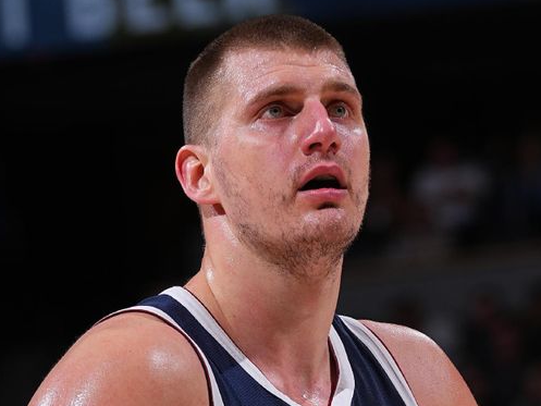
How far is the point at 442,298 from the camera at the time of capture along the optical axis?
21.2 metres

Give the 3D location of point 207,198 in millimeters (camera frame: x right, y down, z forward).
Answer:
(-137, -9, 5710)

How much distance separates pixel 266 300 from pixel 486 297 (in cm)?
1403

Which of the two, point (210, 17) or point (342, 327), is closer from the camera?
point (342, 327)

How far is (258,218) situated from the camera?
5.46m

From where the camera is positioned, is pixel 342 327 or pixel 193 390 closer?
pixel 193 390

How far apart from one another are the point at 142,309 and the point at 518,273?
15.7m

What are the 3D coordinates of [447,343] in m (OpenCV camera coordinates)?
(1.32, 1.05, 19.61)

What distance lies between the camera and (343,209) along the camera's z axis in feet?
17.9

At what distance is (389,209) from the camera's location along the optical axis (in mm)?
22210

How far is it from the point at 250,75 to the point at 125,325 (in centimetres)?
75

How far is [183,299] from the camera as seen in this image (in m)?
5.53

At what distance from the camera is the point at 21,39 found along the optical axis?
18945 mm

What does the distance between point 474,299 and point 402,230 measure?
1331 millimetres

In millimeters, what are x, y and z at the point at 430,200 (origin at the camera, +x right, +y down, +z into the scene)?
(1327, -18, 21878)

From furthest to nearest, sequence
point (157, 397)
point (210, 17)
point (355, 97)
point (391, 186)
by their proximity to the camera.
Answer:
point (391, 186), point (210, 17), point (355, 97), point (157, 397)

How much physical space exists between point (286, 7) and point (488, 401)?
3.08 metres

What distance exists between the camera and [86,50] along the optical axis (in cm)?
1891

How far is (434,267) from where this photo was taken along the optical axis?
69.5 ft

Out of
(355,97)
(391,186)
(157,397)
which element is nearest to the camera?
(157,397)

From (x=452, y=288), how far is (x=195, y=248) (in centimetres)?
341

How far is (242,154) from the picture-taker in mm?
5483

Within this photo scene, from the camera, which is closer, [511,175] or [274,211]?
[274,211]
